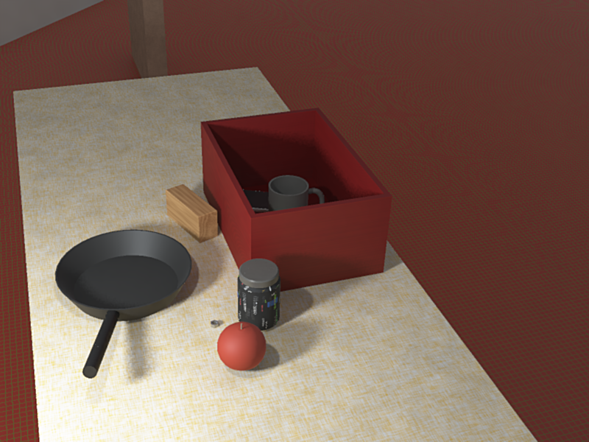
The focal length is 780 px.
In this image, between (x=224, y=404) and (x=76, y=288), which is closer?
(x=224, y=404)

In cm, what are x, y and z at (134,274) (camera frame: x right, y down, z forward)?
(-29.6, 9.9, 143.7)

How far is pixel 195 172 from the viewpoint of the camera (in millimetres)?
1766

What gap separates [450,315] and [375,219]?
4.432ft

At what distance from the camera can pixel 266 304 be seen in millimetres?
1285

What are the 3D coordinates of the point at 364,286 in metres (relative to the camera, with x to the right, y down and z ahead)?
(0.128, 0.122, 1.432)

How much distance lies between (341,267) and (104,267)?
44.2cm

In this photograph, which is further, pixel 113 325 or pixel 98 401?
pixel 113 325

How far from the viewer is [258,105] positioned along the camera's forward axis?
2.075m

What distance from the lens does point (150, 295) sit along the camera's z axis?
1.386 metres

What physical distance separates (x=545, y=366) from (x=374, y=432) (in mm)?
1482

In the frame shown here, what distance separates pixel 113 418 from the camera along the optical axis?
1151mm

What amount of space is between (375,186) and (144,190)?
21.67 inches

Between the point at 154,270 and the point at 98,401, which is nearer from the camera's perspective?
the point at 98,401

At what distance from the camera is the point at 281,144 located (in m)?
1.682

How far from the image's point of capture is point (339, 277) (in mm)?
1440

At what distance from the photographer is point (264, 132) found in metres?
1.653
